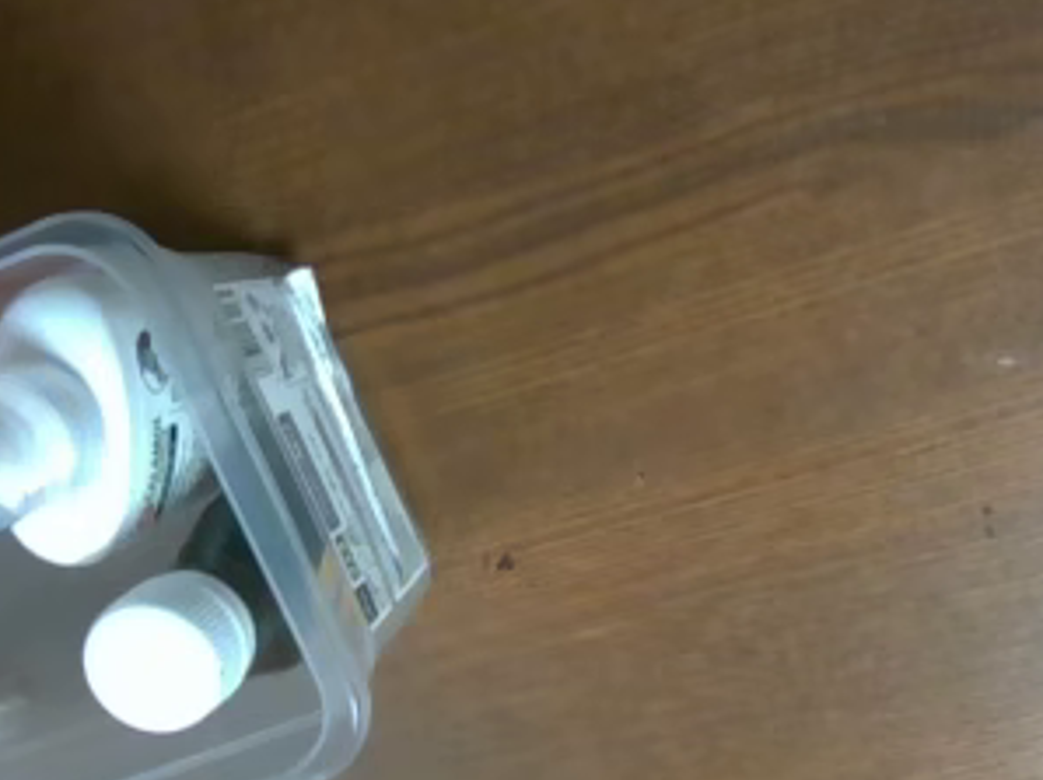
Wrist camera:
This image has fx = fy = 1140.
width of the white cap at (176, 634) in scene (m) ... 0.035
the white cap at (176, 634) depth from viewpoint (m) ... 0.230
